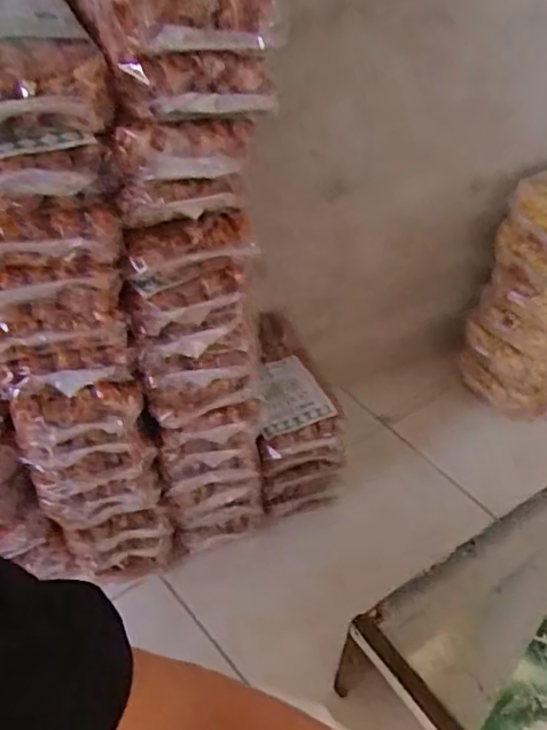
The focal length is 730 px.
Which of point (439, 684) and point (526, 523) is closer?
point (439, 684)

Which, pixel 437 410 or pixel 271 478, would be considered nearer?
pixel 271 478

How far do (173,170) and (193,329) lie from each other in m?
0.14

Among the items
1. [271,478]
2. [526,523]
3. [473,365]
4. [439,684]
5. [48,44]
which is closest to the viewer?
[48,44]

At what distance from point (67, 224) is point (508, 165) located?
603 mm

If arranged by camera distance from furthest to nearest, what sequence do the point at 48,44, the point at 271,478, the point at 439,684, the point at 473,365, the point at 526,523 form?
the point at 473,365, the point at 271,478, the point at 526,523, the point at 439,684, the point at 48,44

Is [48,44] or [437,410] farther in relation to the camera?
[437,410]

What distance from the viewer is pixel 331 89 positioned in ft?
2.66

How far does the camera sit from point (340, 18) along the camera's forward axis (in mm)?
762

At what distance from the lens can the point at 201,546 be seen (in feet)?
2.88

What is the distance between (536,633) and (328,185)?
52.2cm

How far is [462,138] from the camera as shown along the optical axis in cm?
86.3

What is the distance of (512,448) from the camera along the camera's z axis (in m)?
1.07

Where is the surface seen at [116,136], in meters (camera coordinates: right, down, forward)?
(-0.107, -0.154, 0.509)

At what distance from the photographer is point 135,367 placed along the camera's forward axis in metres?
0.64

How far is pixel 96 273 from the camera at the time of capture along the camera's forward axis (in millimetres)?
546

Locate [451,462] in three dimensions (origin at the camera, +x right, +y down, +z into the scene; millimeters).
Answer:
(263, 145, 1069)

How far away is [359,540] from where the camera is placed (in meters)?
0.87

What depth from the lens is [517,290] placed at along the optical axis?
971mm

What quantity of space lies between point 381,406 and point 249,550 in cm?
32.5

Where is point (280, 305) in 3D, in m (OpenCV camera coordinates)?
(0.009, -0.075, 0.937)

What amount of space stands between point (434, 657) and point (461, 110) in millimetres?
588

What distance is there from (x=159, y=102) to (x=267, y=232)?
36.6cm
